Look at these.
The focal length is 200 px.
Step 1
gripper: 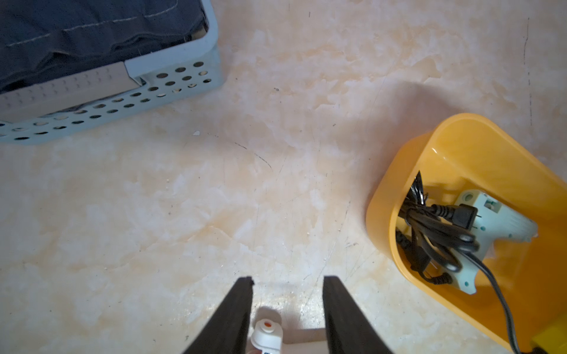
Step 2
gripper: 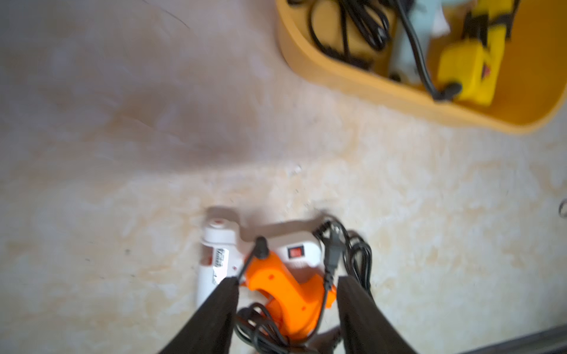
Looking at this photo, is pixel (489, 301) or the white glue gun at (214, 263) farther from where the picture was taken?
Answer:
Pixel (489, 301) is the farther one.
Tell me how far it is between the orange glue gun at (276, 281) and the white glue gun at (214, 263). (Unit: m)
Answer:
The distance is about 0.055 m.
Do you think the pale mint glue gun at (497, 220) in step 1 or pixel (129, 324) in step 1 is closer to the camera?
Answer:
Pixel (129, 324) in step 1 is the nearer one.
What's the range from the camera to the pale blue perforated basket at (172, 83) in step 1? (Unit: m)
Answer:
About 0.173 m.
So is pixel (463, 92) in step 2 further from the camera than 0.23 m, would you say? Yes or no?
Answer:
no
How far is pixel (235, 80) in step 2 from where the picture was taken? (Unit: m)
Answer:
0.174 m from the camera.
